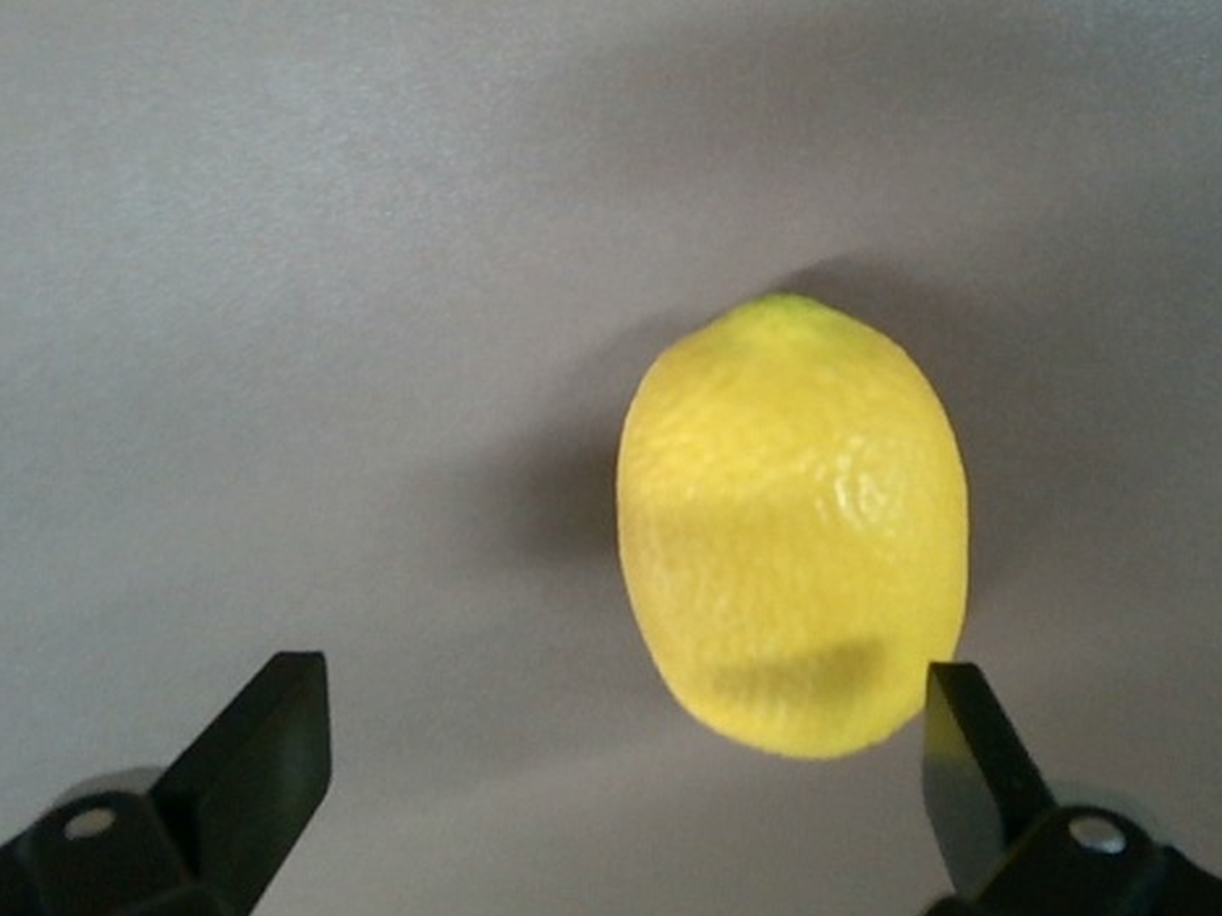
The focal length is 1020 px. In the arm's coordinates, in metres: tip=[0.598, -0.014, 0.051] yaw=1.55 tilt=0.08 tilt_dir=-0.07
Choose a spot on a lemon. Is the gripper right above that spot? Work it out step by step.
Lemon: at (794, 527)
Spot straight below the gripper: (644, 572)
Gap right in the image ≈ 0.026 m
Gap up in the image ≈ 0.032 m
Image right, in the arm's axes = (cos(yaw), sin(yaw)) = (cos(1.55), sin(1.55)) = (0.021, 1.000)
Image up, in the arm's axes = (-sin(yaw), cos(yaw)) = (-1.000, 0.021)
Move = gap right × image right + gap up × image up = 0.026 × (0.021, 1.000) + 0.032 × (-1.000, 0.021) = (-0.031, 0.027) m
Goal = tip + move = (0.598, -0.014) + (-0.031, 0.027) = (0.567, 0.013) m
Length of the move = √((-0.031)² + 0.027²) = 0.041 m
Lined up (within 0.02 m)? 0.041 ≥ 0.02, so no
